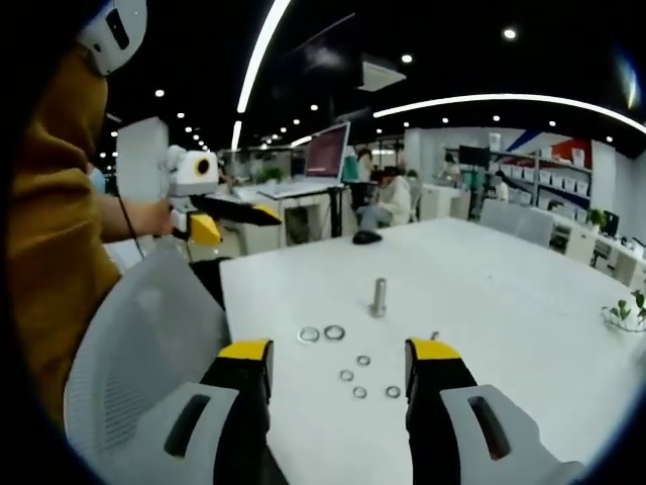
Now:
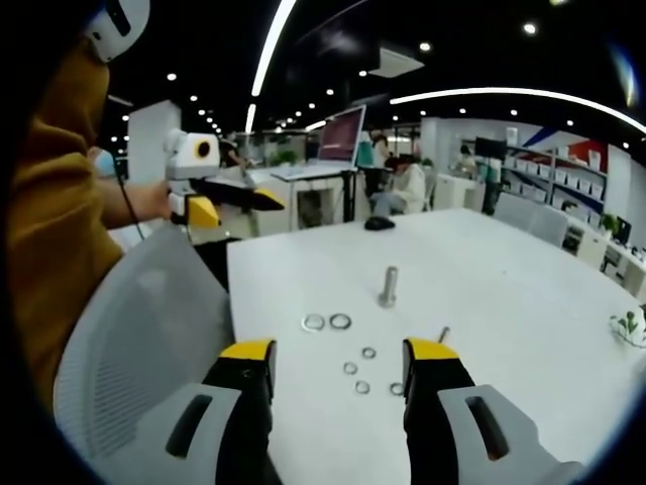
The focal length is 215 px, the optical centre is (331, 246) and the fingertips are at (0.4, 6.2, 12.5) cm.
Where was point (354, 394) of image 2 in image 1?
[352, 399]
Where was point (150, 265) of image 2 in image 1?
[149, 284]
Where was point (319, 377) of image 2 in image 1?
[317, 385]
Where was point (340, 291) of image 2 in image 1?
[331, 304]
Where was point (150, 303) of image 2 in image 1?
[149, 322]
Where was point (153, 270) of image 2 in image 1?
[151, 289]
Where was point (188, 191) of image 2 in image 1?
[189, 208]
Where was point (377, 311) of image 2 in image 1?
[368, 321]
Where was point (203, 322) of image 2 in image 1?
[200, 339]
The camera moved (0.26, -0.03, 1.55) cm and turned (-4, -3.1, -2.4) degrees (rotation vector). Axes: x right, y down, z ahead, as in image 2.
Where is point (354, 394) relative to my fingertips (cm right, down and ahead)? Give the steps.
Same point in image 1: (352, 399)
Lens distortion: too large to triangulate
Depth by eye ≈ 19.4 cm
Right of the camera ≈ 2.5 cm
Down from the camera ≈ 16.2 cm
Offset = (right, down, depth) - fingertips = (2.5, 16.2, 19.4) - (0.4, 6.2, 12.5) = (2.1, 10.0, 6.9) cm
Between the fingers? no
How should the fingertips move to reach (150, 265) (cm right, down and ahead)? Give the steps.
Same point in image 1: (149, 284)
Lens distortion: too large to triangulate
Depth by eye ≈ 19.3 cm
Right of the camera ≈ -22.2 cm
Down from the camera ≈ 2.2 cm
Offset = (right, down, depth) - fingertips = (-22.2, 2.2, 19.3) - (0.4, 6.2, 12.5) = (-22.6, -4.0, 6.8) cm
Between the fingers? no
